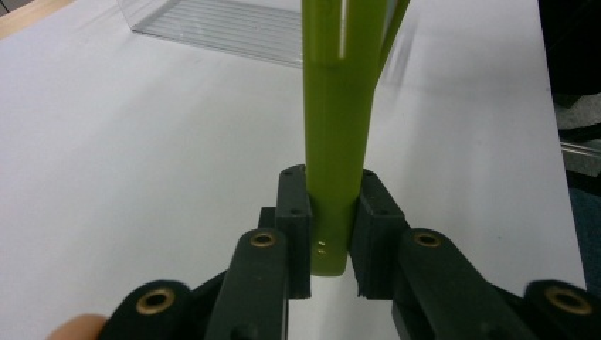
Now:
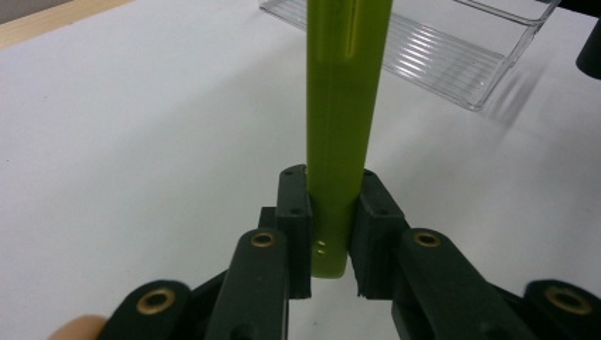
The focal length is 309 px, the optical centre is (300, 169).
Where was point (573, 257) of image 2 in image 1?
[478, 185]
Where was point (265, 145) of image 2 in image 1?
[172, 170]
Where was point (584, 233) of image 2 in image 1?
[482, 161]
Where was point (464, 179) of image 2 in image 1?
[373, 145]
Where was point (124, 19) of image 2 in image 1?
out of view
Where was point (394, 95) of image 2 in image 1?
[291, 85]
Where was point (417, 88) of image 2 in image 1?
hidden
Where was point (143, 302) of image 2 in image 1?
on the gripper
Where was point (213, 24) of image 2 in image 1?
[83, 60]
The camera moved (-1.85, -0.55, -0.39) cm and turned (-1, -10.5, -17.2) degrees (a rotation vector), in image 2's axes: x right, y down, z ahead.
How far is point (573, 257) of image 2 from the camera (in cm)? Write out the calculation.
In image 1: (478, 185)
Lens distortion: small
Corrected for the turn = (478, 185) rotated by (1, 10.5, 17.2) degrees = (547, 249)
Shift in x = 547 − 573 = -26 px
Pixels from centre = 547 − 300 = 247 px
Depth = (focal length × move right − pixels from centre × move ahead) ÷ shift = (309 × (-1.85) − 247 × (-0.39)) ÷ (-26) = (-571.65 − (-96.33)) ÷ (-26) = -475.32 ÷ (-26) = 18.3 cm
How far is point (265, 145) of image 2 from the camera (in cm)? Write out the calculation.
In image 1: (172, 170)
Lens distortion: small
Corrected for the turn = (172, 170) rotated by (1, 10.5, 17.2) degrees = (239, 137)
Shift in x = 239 − 265 = -26 px
Pixels from centre = 239 − 300 = -61 px
Depth = (focal length × move right − pixels from centre × move ahead) ÷ shift = (309 × (-1.85) − (-61) × (-0.39)) ÷ (-26) = (-571.65 − 23.79) ÷ (-26) = -595.44 ÷ (-26) = 22.9 cm
